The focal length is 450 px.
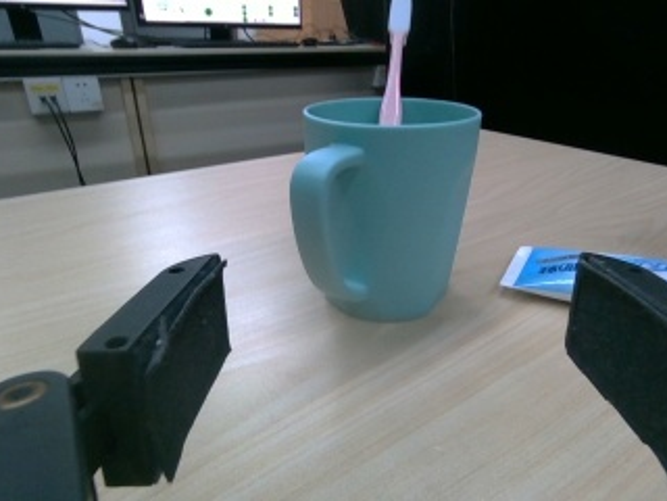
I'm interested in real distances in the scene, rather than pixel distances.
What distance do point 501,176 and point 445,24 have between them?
1089mm

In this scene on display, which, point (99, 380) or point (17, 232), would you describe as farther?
point (17, 232)

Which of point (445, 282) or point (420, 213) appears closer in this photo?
point (420, 213)

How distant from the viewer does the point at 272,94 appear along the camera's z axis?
5.118ft

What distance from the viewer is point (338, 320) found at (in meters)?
0.235

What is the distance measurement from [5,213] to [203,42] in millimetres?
1346

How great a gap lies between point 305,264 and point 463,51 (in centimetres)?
143.6

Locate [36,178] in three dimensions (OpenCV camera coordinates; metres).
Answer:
(-0.800, -0.194, 1.248)

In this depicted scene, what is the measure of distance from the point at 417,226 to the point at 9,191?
1366 millimetres

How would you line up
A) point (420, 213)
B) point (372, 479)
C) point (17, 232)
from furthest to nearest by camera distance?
1. point (17, 232)
2. point (420, 213)
3. point (372, 479)

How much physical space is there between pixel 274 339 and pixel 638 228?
29.7 cm

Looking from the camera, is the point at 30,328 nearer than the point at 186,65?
Yes

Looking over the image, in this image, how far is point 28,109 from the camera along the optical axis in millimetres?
1182

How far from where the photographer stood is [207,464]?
0.158 metres

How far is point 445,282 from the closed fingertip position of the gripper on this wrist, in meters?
0.137

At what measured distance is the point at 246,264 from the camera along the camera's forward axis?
0.294m

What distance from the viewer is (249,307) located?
0.248 m

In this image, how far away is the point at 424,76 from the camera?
1.409 m

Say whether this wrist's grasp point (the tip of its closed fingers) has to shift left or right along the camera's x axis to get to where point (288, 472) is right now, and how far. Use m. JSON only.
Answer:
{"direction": "left", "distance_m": 0.030}

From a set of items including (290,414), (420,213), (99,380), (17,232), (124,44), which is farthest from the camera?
(124,44)

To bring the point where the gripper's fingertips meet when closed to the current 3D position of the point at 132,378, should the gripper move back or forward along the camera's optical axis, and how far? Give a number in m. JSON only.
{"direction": "back", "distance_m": 0.052}

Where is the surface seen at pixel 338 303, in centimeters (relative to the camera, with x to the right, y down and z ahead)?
(0.3, 2.8, 24.0)

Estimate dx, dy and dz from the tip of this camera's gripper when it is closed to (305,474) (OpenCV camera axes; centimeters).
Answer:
(-2.4, 6.9, 4.1)

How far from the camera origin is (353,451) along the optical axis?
162mm

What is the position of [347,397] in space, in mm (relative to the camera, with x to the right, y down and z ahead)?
(6, 60, 186)

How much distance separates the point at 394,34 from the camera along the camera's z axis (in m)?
0.262

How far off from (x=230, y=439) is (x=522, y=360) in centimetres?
13.1
